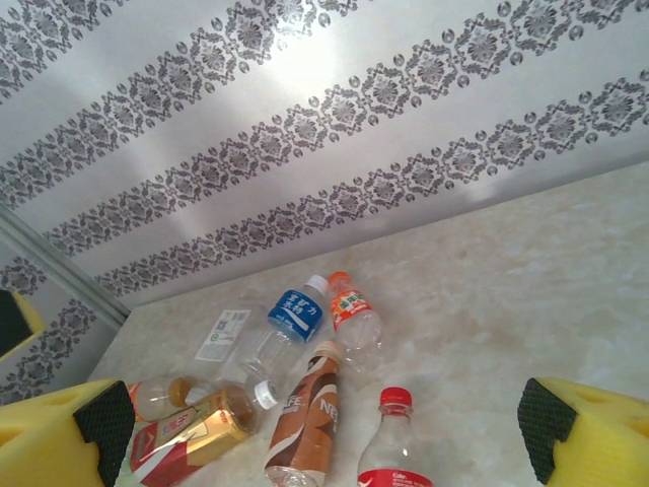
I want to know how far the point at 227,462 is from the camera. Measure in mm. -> 466
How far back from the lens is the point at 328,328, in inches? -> 21.3
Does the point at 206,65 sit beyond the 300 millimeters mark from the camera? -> Yes
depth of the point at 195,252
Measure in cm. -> 75.6
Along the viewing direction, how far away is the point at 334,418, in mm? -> 407
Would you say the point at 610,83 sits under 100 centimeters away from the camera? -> Yes
